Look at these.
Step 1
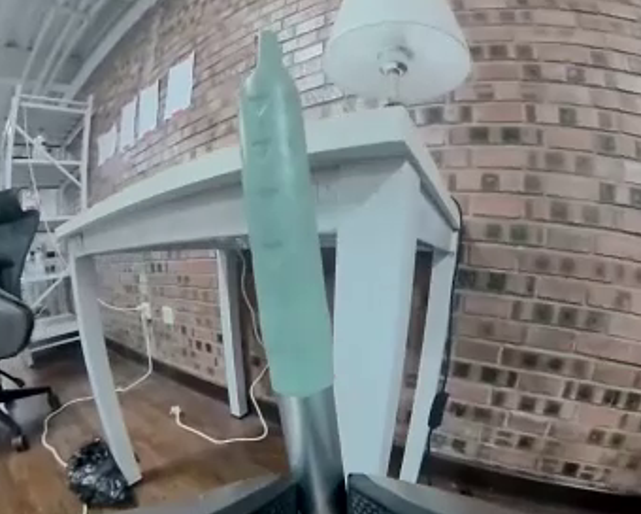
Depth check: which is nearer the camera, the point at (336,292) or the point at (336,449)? The point at (336,449)
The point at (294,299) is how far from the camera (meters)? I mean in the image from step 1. 0.094 metres
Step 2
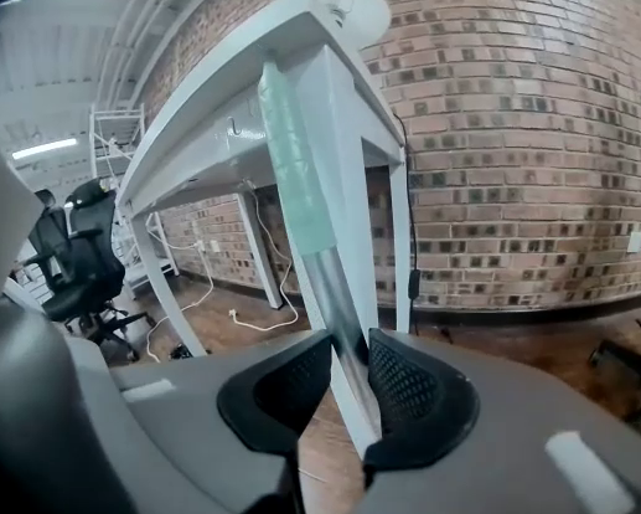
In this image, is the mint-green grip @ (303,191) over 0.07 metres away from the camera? Yes
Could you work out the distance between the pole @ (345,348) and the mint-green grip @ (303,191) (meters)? 0.093 metres
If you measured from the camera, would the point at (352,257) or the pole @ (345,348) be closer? The pole @ (345,348)
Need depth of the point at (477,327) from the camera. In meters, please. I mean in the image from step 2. 0.613 metres
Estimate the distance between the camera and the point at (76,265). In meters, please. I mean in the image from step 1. 0.574 metres
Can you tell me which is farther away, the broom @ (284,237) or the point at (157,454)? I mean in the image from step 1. The point at (157,454)
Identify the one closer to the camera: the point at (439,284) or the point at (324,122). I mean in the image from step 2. The point at (324,122)
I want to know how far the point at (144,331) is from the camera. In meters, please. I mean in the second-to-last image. 1.505 metres
